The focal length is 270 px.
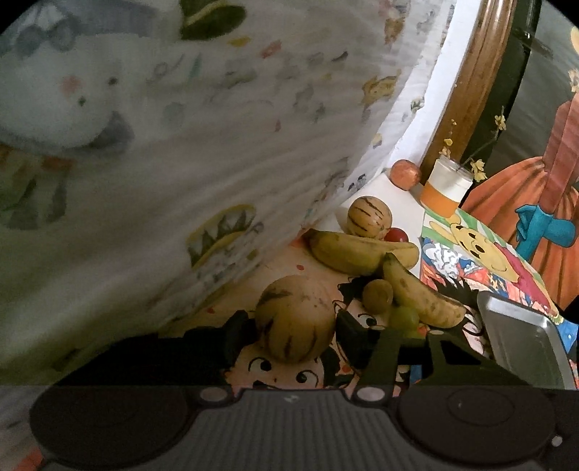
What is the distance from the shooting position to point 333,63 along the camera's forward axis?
86 millimetres

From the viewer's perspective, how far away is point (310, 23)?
61 mm

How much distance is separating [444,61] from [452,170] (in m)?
0.254

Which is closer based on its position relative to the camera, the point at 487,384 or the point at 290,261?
the point at 487,384

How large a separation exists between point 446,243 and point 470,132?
273 millimetres

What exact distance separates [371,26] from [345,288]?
19.5 cm

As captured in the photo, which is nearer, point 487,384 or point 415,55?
point 487,384

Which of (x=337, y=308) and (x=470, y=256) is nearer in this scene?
(x=337, y=308)

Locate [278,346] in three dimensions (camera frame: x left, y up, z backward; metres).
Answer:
(0.007, -0.051, -0.137)

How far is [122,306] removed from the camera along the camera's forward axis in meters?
0.066

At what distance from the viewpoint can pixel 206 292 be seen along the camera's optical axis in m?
0.108

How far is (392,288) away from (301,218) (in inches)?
4.15

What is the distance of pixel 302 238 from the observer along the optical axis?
25.3cm

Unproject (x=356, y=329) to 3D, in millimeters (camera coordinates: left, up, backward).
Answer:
(-30, -36, -118)

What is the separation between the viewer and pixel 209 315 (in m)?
0.157

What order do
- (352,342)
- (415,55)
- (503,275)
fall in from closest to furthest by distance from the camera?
(352,342), (415,55), (503,275)

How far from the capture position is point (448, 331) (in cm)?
21.8

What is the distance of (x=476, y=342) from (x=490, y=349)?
0.024m

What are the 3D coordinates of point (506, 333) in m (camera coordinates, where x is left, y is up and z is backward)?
(-0.261, -0.100, -0.237)

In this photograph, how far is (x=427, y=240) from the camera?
33.9 cm

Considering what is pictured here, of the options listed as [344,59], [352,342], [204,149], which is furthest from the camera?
[352,342]

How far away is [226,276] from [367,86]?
125mm

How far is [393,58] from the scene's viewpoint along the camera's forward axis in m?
0.130
